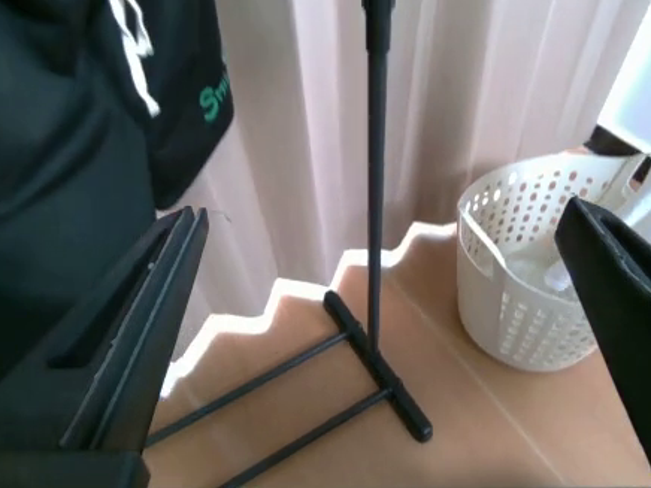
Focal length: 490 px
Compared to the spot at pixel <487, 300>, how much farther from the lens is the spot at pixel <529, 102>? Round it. 0.28 m.
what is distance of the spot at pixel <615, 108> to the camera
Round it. 1.43 m.
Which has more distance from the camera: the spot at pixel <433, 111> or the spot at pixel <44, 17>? The spot at pixel <433, 111>.
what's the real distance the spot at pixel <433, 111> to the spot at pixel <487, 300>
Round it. 0.43 m.
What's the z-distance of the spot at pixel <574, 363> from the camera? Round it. 1.08 m.
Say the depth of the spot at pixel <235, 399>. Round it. 1.08 m.
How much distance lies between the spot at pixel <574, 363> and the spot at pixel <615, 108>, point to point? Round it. 0.82 m.
